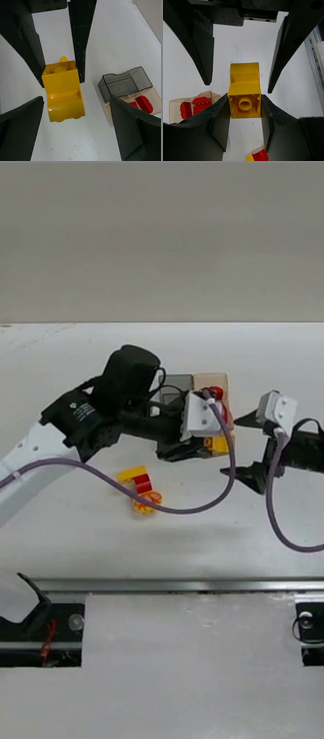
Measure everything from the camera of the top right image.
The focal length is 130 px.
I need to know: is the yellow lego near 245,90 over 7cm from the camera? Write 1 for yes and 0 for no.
1
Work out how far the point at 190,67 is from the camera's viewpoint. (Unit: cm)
52.9cm
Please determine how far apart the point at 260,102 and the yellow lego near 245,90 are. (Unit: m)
0.019m
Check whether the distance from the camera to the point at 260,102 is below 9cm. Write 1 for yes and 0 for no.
0
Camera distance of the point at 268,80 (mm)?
422mm
